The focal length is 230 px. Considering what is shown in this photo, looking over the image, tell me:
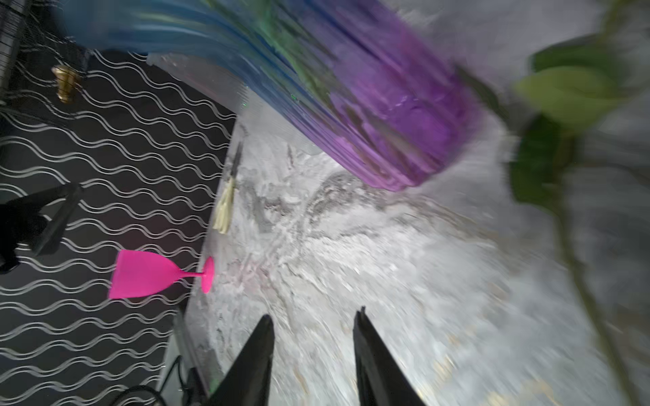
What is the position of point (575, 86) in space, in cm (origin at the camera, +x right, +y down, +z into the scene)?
(13.8, -5.4, 12.0)

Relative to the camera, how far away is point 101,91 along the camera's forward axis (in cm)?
47.3

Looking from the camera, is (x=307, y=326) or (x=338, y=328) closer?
(x=338, y=328)

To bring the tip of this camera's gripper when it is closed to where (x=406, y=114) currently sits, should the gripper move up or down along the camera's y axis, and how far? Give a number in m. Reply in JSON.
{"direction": "up", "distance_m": 0.103}

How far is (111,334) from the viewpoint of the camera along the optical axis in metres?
0.54

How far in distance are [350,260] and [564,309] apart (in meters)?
0.15

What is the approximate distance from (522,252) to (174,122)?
66.8 centimetres

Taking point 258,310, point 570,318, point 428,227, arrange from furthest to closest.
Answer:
point 258,310 → point 428,227 → point 570,318

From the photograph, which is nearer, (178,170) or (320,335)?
(320,335)

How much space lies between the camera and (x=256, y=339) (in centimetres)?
7.7

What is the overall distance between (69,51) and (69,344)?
1.862ft

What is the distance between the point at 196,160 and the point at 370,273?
1.820 feet

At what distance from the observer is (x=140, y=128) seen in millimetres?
523

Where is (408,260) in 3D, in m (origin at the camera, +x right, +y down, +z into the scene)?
(0.082, 0.051, 0.197)

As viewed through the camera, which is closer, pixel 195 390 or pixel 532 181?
pixel 532 181

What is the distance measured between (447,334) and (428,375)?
3.3 cm

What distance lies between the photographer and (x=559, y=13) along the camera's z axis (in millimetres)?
155

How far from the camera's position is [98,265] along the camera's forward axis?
50.6cm

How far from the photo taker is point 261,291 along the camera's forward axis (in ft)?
1.15

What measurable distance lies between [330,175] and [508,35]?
0.20 meters

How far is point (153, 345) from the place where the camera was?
597 millimetres

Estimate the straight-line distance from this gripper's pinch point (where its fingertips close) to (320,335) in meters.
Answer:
0.18

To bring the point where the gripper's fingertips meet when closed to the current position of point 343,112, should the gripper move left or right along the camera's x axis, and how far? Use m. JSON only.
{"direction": "right", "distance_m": 0.020}

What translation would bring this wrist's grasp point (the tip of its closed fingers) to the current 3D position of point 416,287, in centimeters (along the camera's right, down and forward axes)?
(8.6, 1.9, 9.3)

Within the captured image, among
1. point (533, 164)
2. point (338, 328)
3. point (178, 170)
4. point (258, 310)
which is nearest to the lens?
point (533, 164)

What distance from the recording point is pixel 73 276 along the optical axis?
0.48 meters

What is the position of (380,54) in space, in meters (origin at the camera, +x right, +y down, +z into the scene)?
(0.039, -0.077, 0.131)
